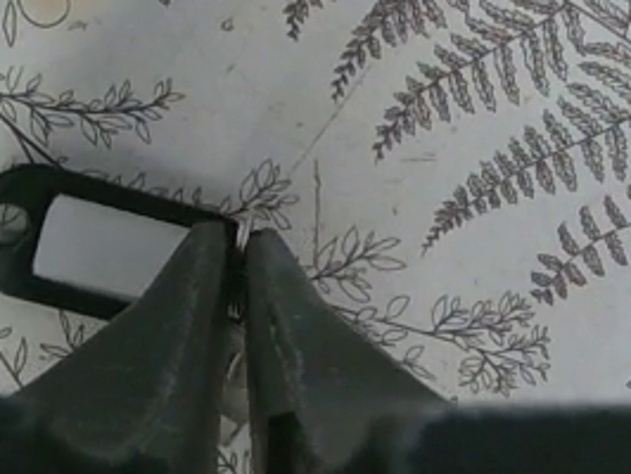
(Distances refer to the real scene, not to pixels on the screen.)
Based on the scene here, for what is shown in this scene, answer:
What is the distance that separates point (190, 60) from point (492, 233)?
61 millimetres

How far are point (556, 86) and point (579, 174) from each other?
0.053 ft

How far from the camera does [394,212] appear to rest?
0.532 feet

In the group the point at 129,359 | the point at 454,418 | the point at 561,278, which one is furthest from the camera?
the point at 561,278

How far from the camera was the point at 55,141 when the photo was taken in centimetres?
14.8

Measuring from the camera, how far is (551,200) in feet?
0.554

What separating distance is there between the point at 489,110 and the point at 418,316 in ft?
0.125

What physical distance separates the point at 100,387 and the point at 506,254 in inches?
3.90

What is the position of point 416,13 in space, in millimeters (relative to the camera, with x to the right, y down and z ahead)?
(18, -39, 161)

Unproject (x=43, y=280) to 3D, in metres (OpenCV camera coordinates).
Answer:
(-0.043, 0.007, 0.145)

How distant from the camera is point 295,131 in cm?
15.7

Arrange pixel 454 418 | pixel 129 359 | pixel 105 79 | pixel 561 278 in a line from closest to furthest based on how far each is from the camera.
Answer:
1. pixel 454 418
2. pixel 129 359
3. pixel 105 79
4. pixel 561 278

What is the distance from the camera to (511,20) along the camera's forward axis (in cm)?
16.5

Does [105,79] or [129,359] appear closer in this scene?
[129,359]

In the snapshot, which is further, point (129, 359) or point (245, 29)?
point (245, 29)

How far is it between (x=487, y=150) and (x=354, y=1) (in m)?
0.035

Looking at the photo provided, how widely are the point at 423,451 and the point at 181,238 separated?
11.7 cm

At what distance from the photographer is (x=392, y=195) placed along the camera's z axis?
0.531 ft

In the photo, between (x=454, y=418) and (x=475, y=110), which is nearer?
(x=454, y=418)

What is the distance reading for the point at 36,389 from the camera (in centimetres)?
8.4

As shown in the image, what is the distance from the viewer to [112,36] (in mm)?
149

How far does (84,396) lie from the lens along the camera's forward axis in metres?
0.081

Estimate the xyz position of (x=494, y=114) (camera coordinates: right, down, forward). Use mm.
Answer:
(31, -22, 166)
